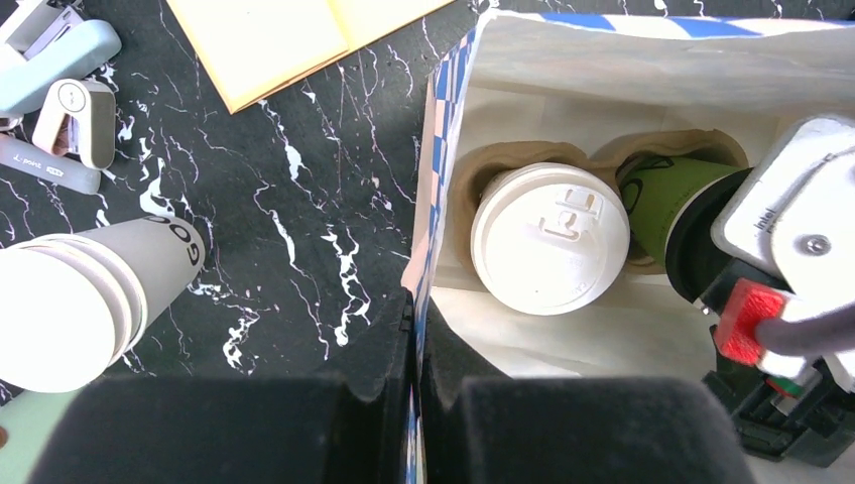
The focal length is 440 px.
### Hey, how wide's the white-lidded cup? Answer in centimetres.
Looks like 9 cm.

### Could you check which is nearer to the camera, the coffee or the yellow folder?
I'd say the coffee.

